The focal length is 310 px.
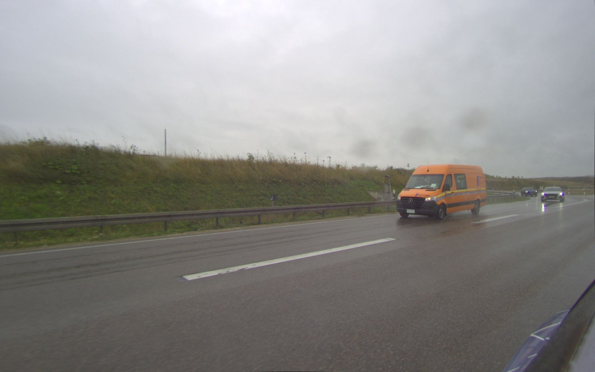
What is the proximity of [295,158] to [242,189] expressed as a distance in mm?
7358

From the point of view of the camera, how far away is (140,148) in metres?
19.0

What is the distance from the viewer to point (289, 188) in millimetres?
19392

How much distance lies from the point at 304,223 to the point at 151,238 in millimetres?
5691

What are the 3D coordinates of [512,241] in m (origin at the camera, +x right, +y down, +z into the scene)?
(5.70, 1.49, 8.03)

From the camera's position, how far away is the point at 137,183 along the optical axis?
14.3 m

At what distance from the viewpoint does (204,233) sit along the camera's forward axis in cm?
956

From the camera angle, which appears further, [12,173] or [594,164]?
[12,173]

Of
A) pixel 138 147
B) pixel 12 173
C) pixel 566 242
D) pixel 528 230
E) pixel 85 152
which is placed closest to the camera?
pixel 566 242

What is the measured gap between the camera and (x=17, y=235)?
8.45m

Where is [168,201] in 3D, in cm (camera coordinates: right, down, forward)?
(-570, 81, 1398)

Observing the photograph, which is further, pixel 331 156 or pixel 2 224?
pixel 331 156

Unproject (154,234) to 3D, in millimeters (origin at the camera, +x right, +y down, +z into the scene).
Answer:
(-4443, 1614, 9836)

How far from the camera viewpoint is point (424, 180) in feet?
51.8

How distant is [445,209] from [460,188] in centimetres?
196

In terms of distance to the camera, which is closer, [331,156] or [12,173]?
[12,173]

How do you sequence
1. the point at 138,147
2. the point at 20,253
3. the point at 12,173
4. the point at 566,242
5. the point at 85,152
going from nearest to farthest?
the point at 20,253
the point at 566,242
the point at 12,173
the point at 85,152
the point at 138,147

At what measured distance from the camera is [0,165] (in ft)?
39.0

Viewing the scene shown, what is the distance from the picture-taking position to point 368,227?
10895mm

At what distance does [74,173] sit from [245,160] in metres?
9.26

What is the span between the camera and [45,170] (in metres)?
12.5

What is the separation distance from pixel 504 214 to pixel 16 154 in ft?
73.4

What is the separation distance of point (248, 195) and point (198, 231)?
6.52 meters
